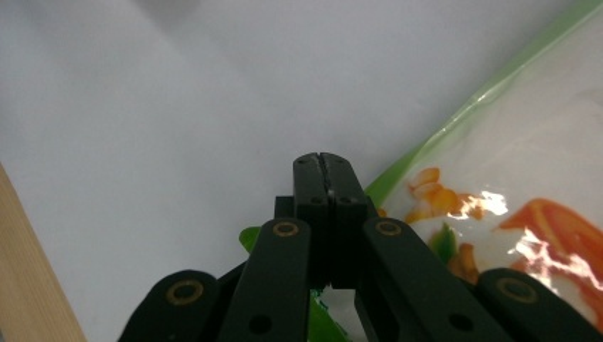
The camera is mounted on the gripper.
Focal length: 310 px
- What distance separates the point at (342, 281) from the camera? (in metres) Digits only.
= 0.080
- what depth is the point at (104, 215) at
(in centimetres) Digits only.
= 14.8
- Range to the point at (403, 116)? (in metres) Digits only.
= 0.108
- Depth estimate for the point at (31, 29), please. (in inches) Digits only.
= 7.5
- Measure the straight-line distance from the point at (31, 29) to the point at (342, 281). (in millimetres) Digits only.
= 238
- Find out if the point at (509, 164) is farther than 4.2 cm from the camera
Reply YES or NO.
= YES
